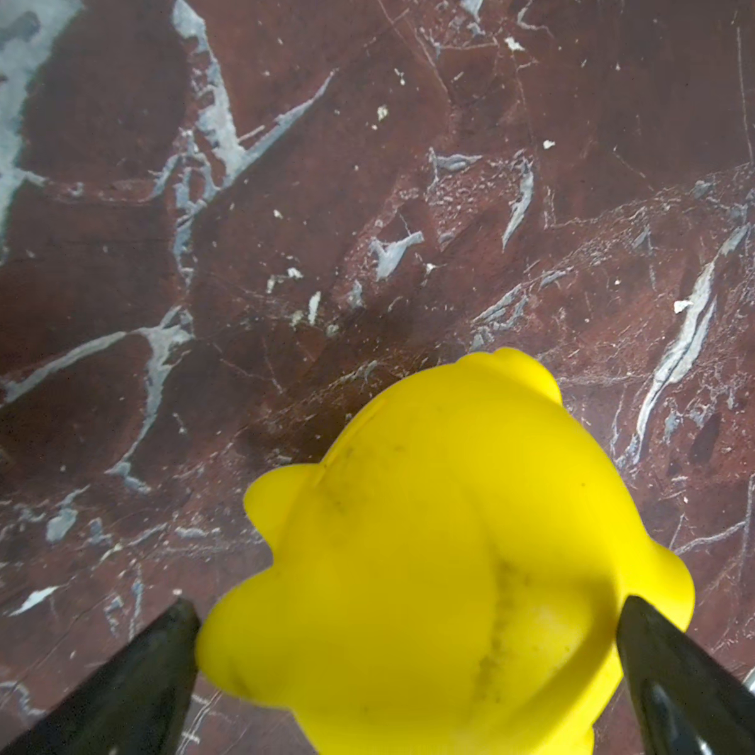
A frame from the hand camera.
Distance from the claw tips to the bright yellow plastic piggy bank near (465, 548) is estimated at 2.1 cm.
